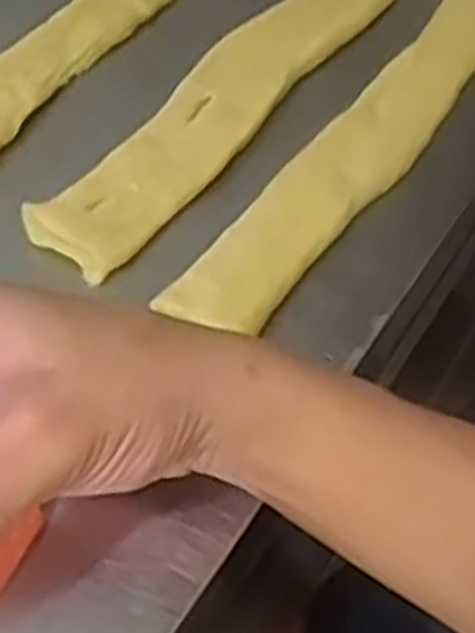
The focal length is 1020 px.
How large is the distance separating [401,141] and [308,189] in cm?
6.7

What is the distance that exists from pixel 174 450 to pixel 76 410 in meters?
0.038

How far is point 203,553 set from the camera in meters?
0.376

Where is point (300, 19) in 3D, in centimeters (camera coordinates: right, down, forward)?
(3.6, -16.9, 57.2)

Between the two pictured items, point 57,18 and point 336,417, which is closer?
point 336,417

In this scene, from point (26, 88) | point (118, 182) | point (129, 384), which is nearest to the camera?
point (129, 384)

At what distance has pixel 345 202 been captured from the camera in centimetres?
47.8

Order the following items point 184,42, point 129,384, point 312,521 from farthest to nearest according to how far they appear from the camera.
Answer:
point 184,42 → point 312,521 → point 129,384

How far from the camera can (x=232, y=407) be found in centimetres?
33.3

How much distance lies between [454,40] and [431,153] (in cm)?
9.5

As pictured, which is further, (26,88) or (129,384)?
(26,88)

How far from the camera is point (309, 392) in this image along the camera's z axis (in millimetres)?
340

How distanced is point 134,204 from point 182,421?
17.8 cm

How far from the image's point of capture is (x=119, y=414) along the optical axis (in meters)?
0.311

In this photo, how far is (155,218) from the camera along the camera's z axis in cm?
47.5

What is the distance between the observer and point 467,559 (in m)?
0.351

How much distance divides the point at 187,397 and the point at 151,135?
0.722 feet

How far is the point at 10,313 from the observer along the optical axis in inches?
12.79

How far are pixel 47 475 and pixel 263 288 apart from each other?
0.174m

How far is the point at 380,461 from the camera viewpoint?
1.126 feet

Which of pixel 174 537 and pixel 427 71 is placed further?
pixel 427 71

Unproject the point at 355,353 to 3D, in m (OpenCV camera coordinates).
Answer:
(0.051, 0.016, 0.440)

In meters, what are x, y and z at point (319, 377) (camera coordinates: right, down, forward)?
(0.028, 0.021, 0.347)
